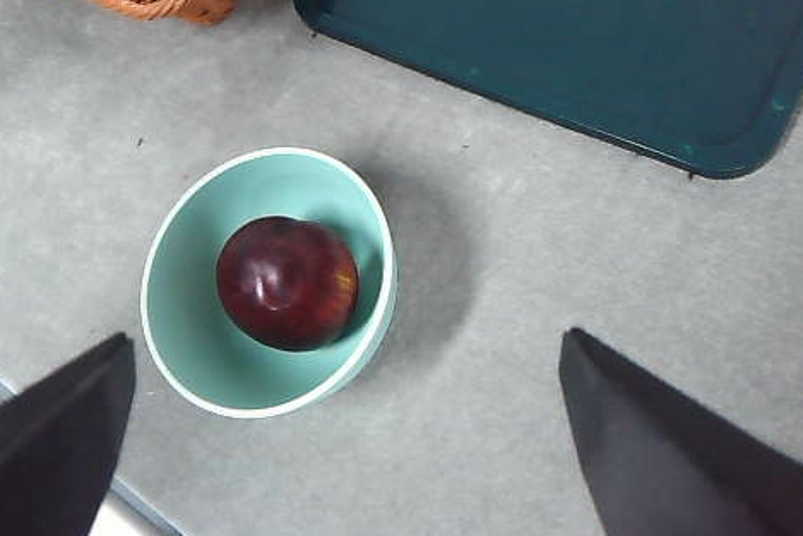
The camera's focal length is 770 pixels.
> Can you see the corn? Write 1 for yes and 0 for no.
0
